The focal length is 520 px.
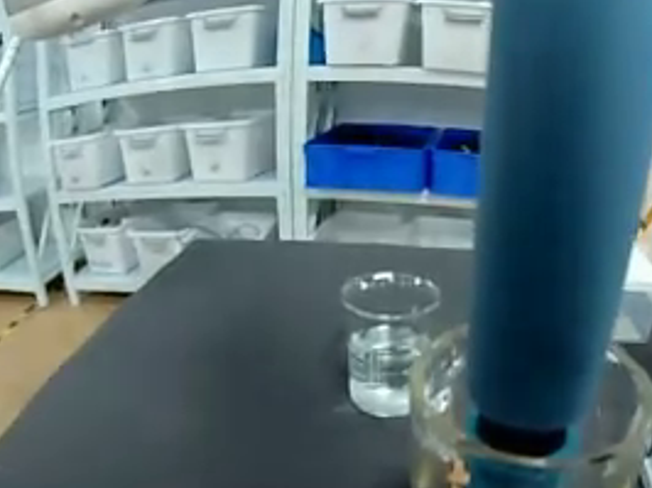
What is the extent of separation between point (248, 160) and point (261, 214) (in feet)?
1.078

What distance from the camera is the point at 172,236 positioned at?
2.000 m

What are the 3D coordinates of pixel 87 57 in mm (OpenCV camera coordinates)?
(-1046, -815, 1938)

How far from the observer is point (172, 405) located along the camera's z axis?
369 mm

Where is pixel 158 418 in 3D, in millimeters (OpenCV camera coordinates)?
(-130, 120, 355)

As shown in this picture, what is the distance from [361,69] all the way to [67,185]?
138.2 cm

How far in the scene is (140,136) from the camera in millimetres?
1945

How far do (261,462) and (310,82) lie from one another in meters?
1.650

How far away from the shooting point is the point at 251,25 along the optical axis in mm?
1743

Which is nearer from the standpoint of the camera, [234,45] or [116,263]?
[234,45]

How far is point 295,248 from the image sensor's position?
65.0cm

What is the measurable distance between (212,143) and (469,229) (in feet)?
3.472

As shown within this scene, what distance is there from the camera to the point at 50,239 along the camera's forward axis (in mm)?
2538

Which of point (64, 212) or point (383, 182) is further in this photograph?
point (64, 212)

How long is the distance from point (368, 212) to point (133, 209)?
115.4 cm

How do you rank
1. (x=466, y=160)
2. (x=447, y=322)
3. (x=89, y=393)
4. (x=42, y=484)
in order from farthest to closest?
(x=466, y=160)
(x=447, y=322)
(x=89, y=393)
(x=42, y=484)

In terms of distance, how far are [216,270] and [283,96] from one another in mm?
1286

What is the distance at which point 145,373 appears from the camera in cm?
41.1

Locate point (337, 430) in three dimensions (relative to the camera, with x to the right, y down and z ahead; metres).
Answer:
(0.005, 0.123, 0.331)

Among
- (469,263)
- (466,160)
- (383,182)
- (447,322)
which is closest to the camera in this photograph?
(447,322)

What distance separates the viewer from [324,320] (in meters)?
0.476

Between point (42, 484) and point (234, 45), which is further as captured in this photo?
point (234, 45)

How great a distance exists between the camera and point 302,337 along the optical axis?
44.9 cm
